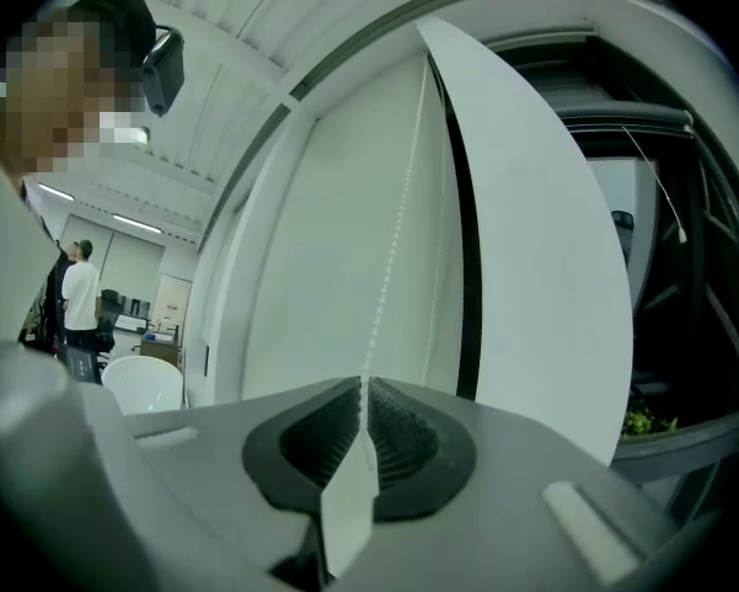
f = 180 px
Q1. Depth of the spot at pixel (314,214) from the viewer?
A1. 52.0cm from the camera.

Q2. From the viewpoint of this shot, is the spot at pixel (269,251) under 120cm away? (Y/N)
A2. Y

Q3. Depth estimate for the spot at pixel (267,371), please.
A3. Roughly 49.3cm.

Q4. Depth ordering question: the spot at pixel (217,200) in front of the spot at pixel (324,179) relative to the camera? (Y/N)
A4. N

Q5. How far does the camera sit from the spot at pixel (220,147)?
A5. Roughly 120.4cm.

